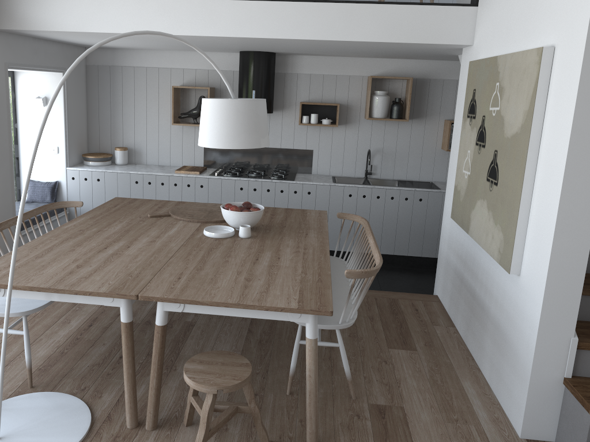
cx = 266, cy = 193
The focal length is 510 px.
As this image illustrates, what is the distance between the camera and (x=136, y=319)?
3.84m

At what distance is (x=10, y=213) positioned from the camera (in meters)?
4.89

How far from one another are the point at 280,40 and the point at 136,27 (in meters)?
1.20

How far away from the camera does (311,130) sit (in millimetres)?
6117

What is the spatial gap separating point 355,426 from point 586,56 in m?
2.14

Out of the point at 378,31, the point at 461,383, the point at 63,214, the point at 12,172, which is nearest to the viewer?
the point at 461,383

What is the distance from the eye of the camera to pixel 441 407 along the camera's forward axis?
292cm

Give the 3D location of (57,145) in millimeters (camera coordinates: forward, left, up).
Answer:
(5895, 2414, 561)

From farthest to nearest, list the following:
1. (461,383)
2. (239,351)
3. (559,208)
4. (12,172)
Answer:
(12,172)
(239,351)
(461,383)
(559,208)

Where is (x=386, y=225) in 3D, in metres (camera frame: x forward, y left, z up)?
(5.68, -1.35, -0.36)

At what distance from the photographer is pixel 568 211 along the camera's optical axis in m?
2.43

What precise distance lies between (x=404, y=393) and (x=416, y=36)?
264cm

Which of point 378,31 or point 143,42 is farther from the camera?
point 143,42

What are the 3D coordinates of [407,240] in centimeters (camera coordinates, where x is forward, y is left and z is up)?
(568, -159, -53)

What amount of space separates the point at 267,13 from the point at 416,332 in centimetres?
275

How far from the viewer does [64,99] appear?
19.0 ft

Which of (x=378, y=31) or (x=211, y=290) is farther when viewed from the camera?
(x=378, y=31)

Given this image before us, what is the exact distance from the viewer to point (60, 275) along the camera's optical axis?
2.65 meters

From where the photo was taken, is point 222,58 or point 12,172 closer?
point 12,172

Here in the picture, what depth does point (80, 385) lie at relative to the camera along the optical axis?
117 inches

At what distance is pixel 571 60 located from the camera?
2.39 meters

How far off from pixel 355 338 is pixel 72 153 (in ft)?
13.4

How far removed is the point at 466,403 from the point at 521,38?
2171 millimetres
